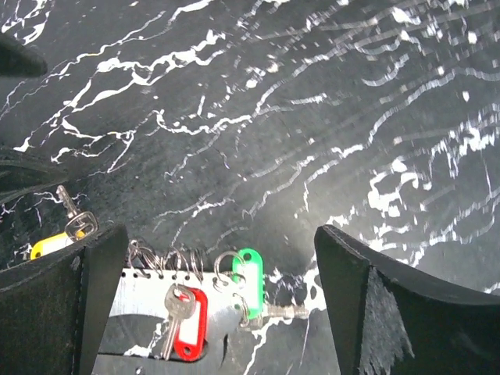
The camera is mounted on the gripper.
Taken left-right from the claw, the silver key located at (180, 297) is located 32 millimeters to the left.
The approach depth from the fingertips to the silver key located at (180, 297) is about 14 millimeters.
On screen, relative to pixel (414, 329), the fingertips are higher.
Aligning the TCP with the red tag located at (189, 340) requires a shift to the left.
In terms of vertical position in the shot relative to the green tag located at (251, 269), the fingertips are further up.
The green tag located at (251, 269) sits 108 millimeters from the gripper's fingertips.
